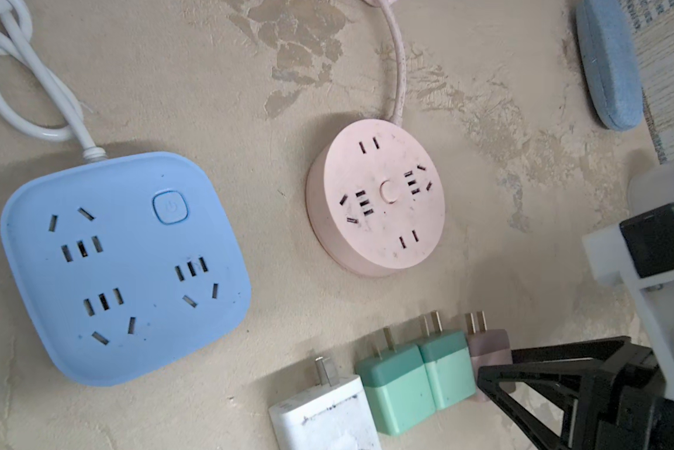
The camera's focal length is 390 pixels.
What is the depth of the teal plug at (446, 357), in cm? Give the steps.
Real span ≈ 6.6 cm
Edge pixels: (433, 311), (459, 401)
Span in pixels = sqrt((459 - 433)^2 + (401 - 311)^2) = 94 px
Depth = focal length * real span / span in pixels = 390 * 6.6 / 94 = 27.4 cm
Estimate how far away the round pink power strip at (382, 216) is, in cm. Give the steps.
Real span ≈ 9.6 cm
Edge pixels: (340, 132), (408, 267)
Span in pixels = sqrt((408 - 340)^2 + (267 - 132)^2) = 151 px
Depth = focal length * real span / span in pixels = 390 * 9.6 / 151 = 24.8 cm
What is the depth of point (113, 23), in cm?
23.4
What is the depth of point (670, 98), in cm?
54.1
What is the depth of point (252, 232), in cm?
25.2
